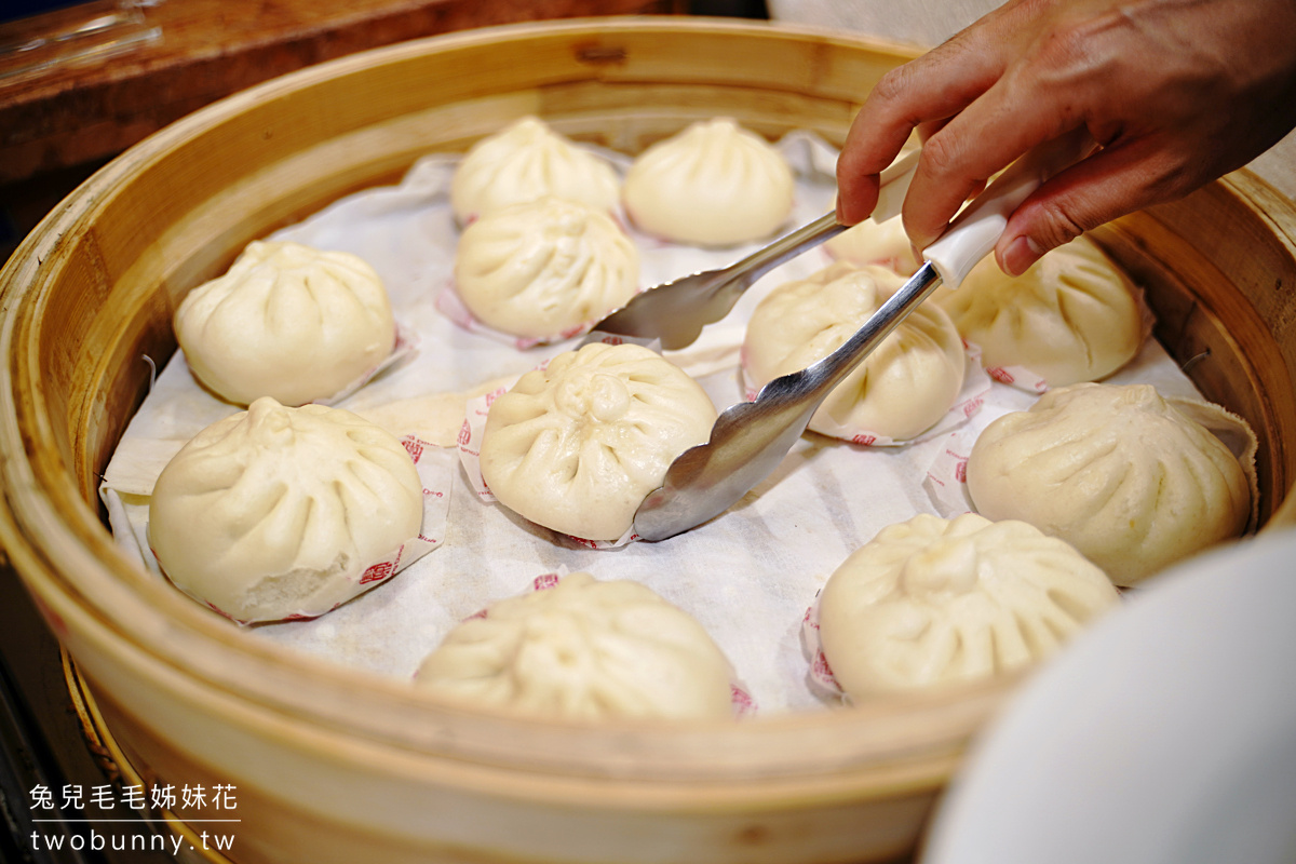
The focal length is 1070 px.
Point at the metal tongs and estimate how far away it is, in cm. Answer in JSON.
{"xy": [804, 389], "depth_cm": 35.9}
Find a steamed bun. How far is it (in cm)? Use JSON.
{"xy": [583, 656], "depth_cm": 28.6}
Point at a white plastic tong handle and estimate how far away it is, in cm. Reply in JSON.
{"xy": [999, 205], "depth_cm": 35.5}
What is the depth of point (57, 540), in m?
0.28
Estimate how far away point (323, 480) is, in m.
0.35
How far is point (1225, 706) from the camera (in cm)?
22.4
